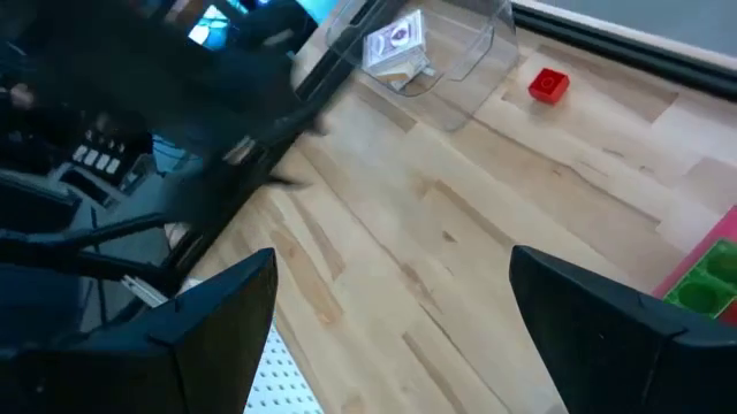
Q1. how wide would u say the small red block is
A1. Maybe 3.9 cm.

